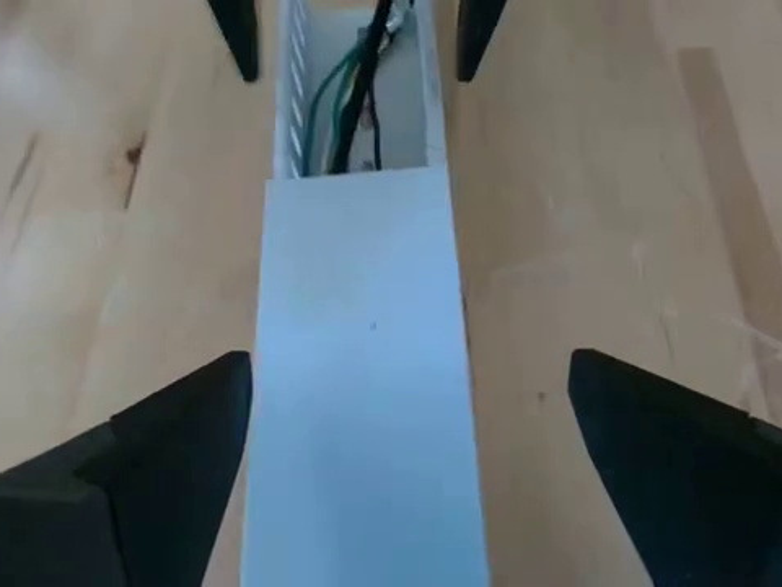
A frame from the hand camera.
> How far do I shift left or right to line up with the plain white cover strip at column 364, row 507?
Left: 11 millimeters.
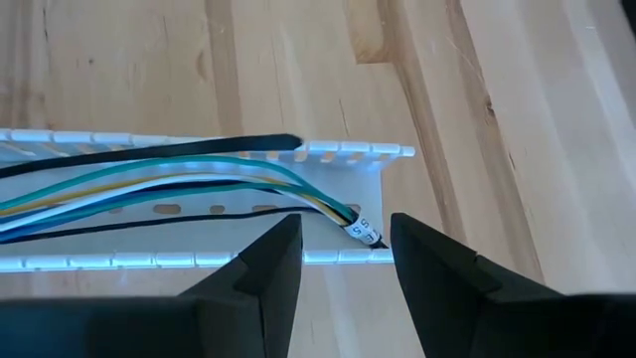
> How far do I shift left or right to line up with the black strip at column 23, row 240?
Left: 150 millimeters.
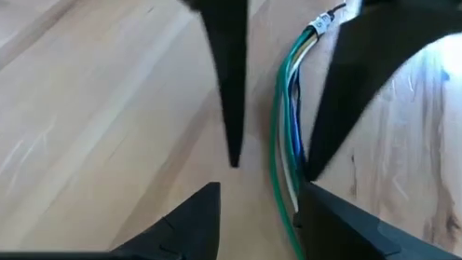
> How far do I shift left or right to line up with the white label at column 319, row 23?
Right: 50 millimeters.
